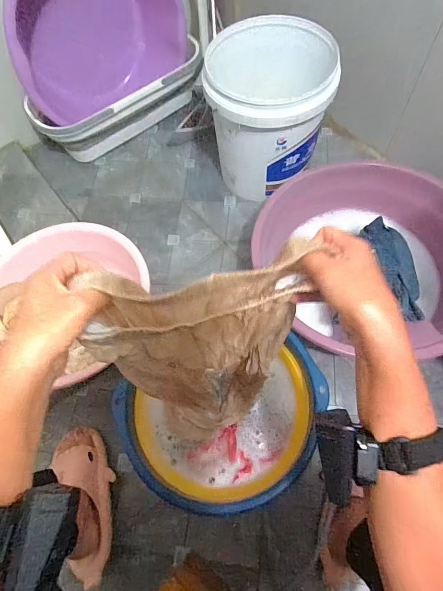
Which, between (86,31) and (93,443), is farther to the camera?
(86,31)

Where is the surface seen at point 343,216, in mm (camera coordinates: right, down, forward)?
(311, -202, 887)

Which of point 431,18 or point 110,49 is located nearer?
point 431,18

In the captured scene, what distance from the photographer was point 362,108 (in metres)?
1.044

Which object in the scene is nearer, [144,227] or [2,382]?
[2,382]

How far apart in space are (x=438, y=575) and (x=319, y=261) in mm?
250

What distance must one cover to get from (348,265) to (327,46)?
2.353 feet

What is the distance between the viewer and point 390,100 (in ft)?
3.149

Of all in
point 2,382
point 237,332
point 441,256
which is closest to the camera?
point 2,382

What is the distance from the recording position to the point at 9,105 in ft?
4.182

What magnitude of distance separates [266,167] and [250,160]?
0.156ft

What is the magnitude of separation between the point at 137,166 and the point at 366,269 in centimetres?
103.4

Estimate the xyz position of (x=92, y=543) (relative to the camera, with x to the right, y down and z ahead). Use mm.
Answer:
(-230, 442, 622)

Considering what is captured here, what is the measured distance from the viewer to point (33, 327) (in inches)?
10.73

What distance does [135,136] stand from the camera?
3.868ft

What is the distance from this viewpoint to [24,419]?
0.834 ft

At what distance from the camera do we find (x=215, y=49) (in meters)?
0.817

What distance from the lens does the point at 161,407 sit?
0.707m

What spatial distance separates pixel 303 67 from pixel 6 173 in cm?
92.1

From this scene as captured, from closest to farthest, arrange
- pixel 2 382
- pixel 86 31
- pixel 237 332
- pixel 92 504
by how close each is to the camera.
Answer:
pixel 2 382 → pixel 237 332 → pixel 92 504 → pixel 86 31

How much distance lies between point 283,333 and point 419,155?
2.654 ft

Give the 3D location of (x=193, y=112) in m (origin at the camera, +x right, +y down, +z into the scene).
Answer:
(-0.093, -0.606, 1.159)

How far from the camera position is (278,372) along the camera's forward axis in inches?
28.07
